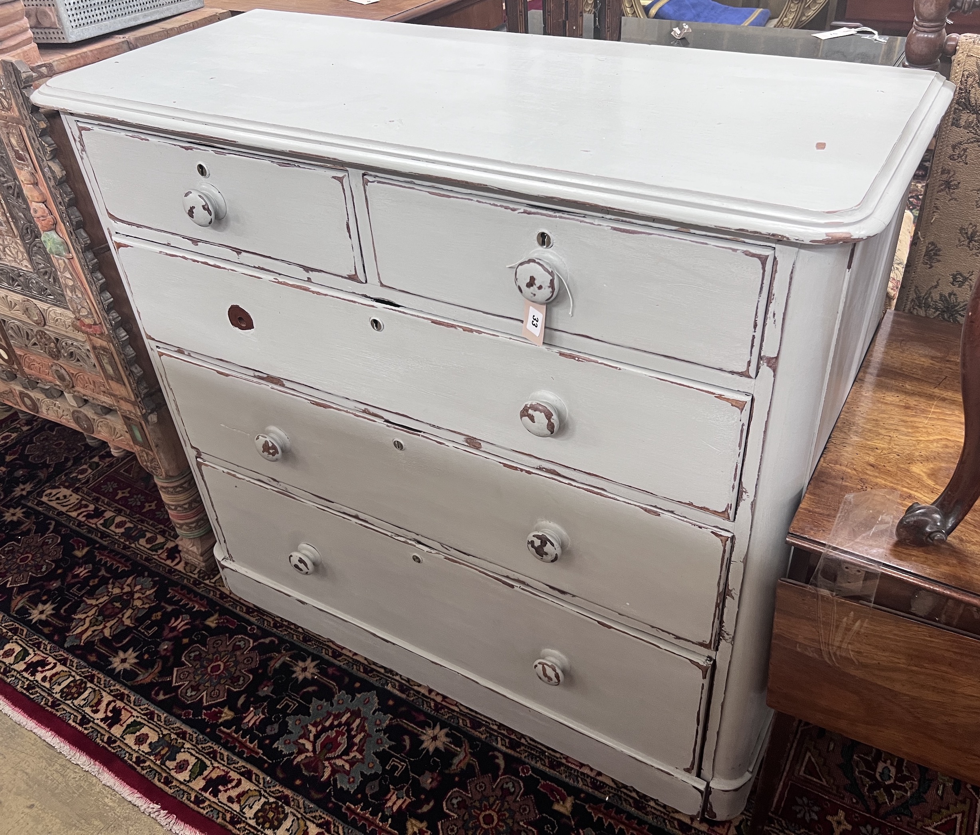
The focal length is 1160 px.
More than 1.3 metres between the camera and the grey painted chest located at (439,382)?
yes

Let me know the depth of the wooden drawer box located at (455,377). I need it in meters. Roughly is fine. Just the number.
1.6

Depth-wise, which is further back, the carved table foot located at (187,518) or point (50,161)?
carved table foot located at (187,518)

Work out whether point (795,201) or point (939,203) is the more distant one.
point (939,203)

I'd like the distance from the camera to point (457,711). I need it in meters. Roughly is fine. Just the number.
2.1

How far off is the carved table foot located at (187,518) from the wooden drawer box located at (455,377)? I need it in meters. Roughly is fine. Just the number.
0.9

